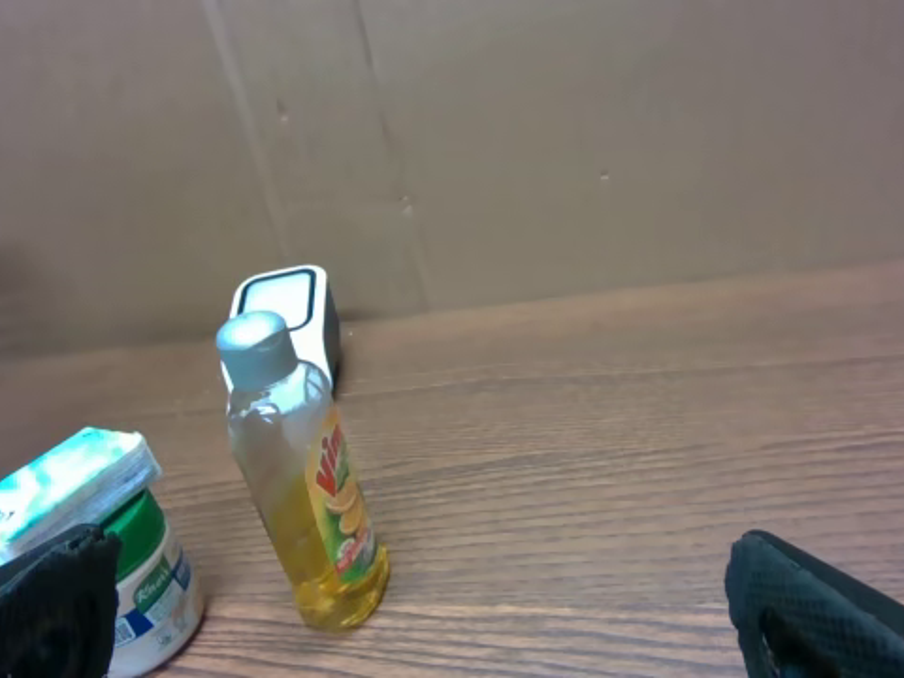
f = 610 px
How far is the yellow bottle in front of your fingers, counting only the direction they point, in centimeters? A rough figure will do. 15
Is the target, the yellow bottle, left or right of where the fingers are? left
